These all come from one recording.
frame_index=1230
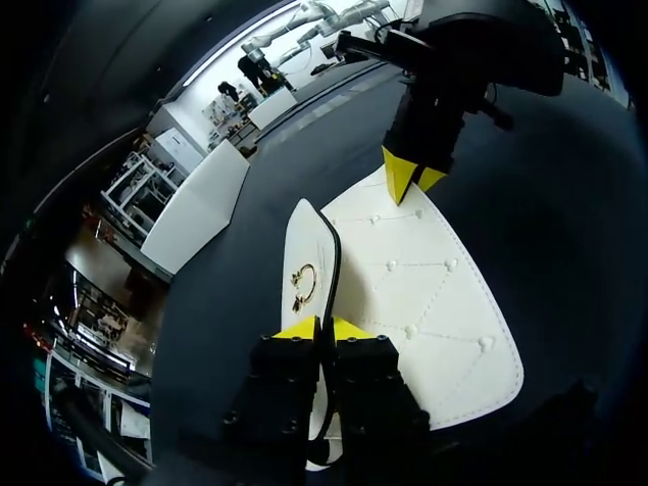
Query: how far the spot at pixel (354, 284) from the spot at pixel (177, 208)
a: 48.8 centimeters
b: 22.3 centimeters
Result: a
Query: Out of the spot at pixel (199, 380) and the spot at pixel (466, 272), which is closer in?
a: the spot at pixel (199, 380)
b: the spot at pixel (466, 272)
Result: b
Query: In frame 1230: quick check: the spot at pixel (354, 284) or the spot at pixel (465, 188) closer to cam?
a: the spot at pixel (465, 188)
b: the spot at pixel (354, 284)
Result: b
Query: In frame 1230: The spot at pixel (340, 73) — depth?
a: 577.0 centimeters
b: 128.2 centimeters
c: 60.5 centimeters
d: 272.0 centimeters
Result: b
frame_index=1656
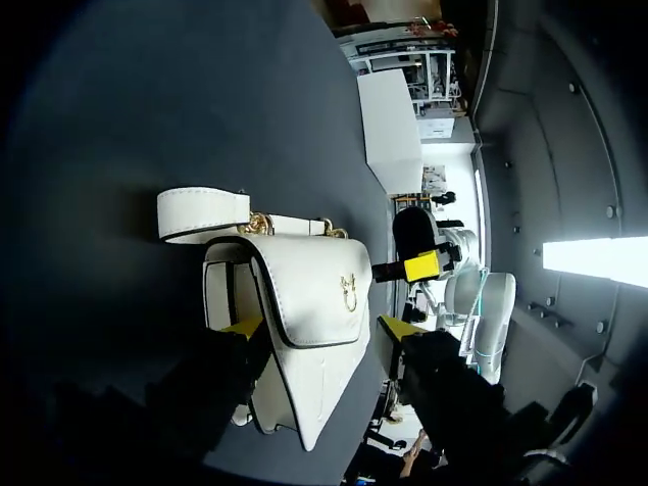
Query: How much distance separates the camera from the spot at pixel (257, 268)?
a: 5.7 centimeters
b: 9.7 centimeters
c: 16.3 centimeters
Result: b
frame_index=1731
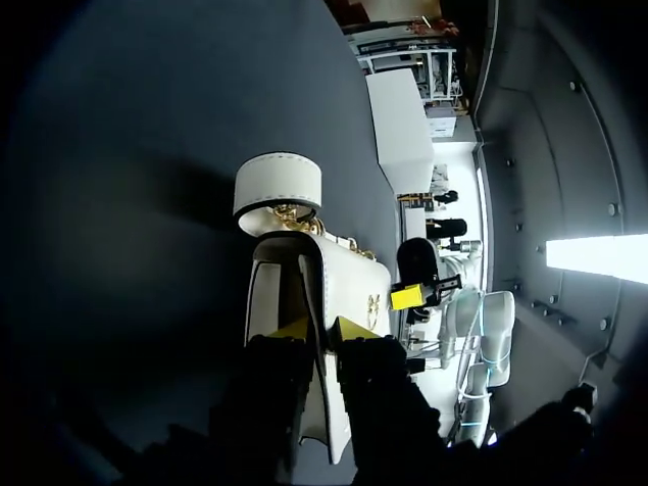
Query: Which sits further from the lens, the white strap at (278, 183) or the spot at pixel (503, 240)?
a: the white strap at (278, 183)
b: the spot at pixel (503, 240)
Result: b
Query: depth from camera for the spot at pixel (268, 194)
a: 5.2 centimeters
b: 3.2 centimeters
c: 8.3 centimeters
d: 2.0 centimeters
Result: c
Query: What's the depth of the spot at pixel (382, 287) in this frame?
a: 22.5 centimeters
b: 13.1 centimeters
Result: a
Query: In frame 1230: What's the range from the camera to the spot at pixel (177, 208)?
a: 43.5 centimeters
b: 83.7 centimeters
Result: a
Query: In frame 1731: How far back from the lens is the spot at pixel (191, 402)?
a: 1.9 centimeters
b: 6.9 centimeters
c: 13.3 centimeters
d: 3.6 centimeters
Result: b
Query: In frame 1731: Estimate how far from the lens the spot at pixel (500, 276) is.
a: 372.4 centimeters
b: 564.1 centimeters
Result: a
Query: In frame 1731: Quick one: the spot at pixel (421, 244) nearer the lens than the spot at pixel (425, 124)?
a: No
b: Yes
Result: b
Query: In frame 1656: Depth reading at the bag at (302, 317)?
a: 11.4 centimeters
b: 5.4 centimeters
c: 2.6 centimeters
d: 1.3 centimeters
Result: a
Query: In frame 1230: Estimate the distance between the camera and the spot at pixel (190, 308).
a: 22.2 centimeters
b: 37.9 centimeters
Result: b
